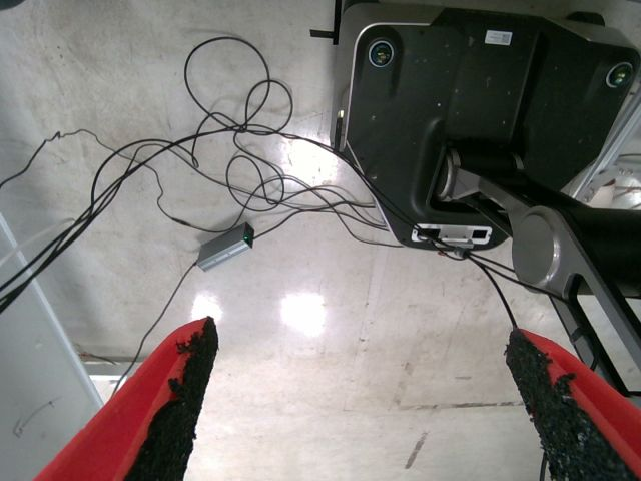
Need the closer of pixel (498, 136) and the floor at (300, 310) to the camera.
pixel (498, 136)
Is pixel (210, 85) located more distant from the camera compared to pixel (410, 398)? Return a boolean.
false
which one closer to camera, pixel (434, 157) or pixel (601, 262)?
pixel (601, 262)
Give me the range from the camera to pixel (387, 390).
approximately 215.4 cm
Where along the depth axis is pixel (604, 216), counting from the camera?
approximately 50.7 cm
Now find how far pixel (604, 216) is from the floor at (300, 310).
approximately 129.6 cm
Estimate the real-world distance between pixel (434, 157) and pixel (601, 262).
approximately 48.9 cm
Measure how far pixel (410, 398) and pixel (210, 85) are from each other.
approximately 193.8 cm
